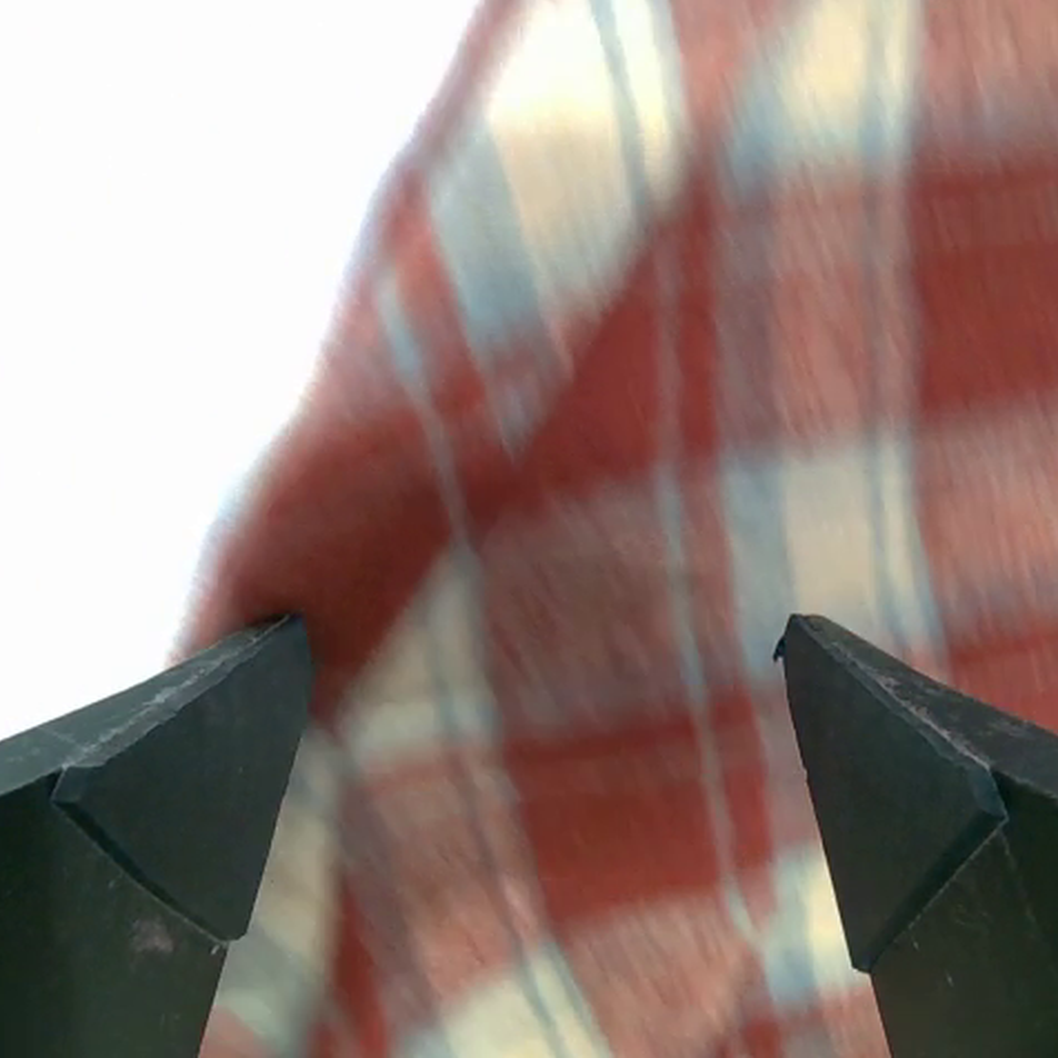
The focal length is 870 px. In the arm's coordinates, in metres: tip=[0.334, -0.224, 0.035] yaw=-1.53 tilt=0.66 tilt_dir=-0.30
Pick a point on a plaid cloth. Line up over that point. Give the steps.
Plaid cloth: at (863, 307)
Spot straight below the gripper: (527, 601)
Error right in the image ≈ 0.065 m
Error up in the image ≈ 0.052 m
Image right, in the arm's axes = (cos(yaw), sin(yaw)) = (cos(-1.53), sin(-1.53)) = (0.041, -0.999)
Image up, in the arm's axes = (-sin(yaw), cos(yaw)) = (0.999, 0.041)
Move = error right · image right + error up · image up = 0.065 · (0.041, -0.999) + 0.052 · (0.999, 0.041) = (0.055, -0.063) m
Goal = tip + move = (0.334, -0.224) + (0.055, -0.063) = (0.389, -0.287) m
Length of the move = √(0.055² + (-0.063)²) = 0.084 m
Already lined up (within 0.02 m)? 0.084 ≥ 0.02, so no
